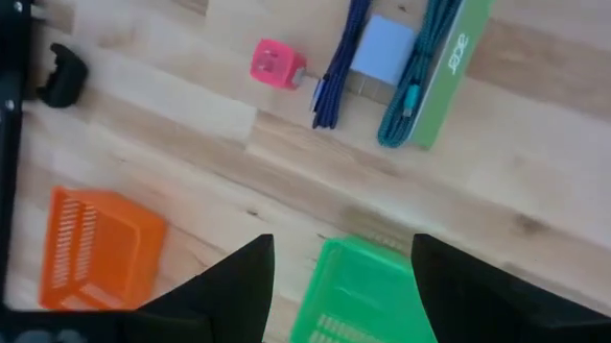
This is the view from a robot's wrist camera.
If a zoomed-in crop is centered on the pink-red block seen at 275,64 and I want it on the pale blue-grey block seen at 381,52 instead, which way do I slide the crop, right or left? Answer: right
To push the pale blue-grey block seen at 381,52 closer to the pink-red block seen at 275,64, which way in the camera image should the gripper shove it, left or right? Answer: left
